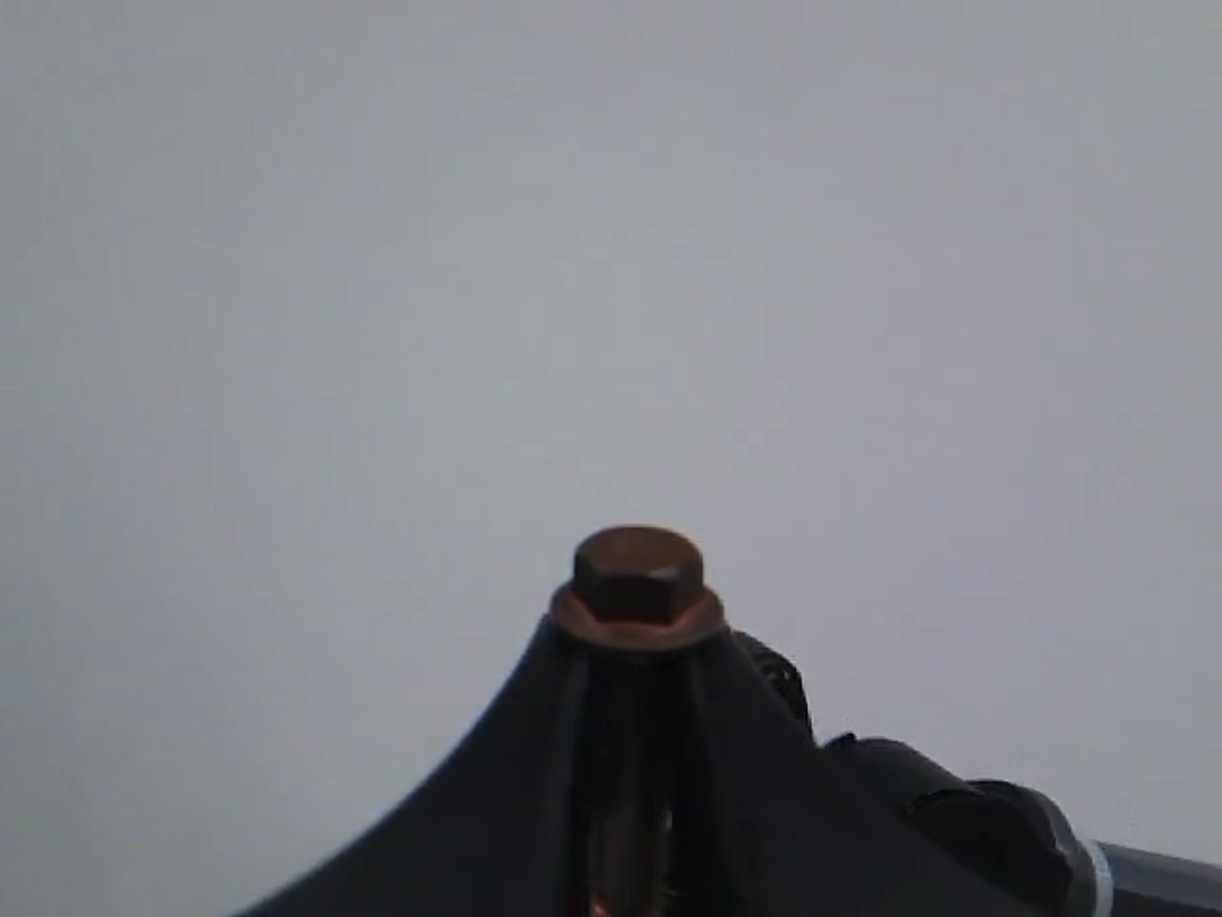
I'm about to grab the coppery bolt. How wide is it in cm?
1.5 cm

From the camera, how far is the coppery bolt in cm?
10.6 cm

